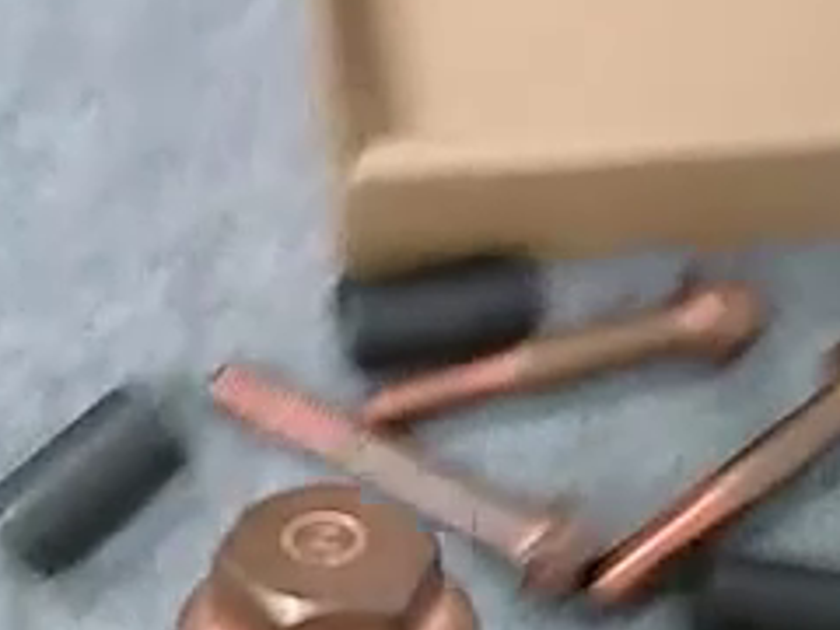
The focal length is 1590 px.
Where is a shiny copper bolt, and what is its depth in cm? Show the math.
Position in the image: (708, 323)
Opposite edges: (404, 379), (765, 311)
Span in the image = √((765 - 404)² + (379 - 311)²) = 367 px
Actual span ≈ 7.2 cm
Distance from the camera = focal length × actual span / span in the image = 1590 × 7.2 / 367 = 31.2 cm
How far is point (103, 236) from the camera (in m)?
0.331
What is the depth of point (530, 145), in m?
0.290
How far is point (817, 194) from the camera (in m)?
0.310
